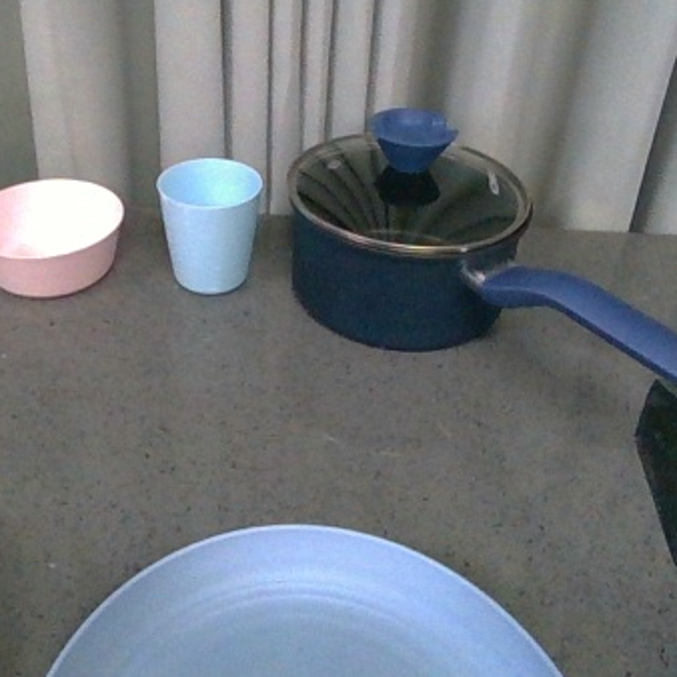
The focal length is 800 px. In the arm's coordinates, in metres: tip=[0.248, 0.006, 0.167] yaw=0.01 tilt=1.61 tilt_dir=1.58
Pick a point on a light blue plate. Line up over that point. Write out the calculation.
Light blue plate: pixel (307, 623)
Where the gripper would land: below the image
Gap right in the image ≈ 0.017 m
Gap up in the image ≈ 0.156 m
Image right, in the arm's axes = (cos(yaw), sin(yaw)) = (cos(0.01), sin(0.01)) = (1.000, 0.010)
Image up, in the arm's axes = (-sin(yaw), cos(yaw)) = (-0.010, 1.000)
Move = gap right × image right + gap up × image up = 0.017 × (1.000, 0.010) + 0.156 × (-0.010, 1.000) = (0.015, 0.156) m
Target = tip + move = (0.248, 0.006) + (0.015, 0.156) = (0.263, 0.162) m
Length of the move = √(0.015² + 0.156²) = 0.157 m
Lined up before the move (within 0.02 m)? 0.157 ≥ 0.02, so no
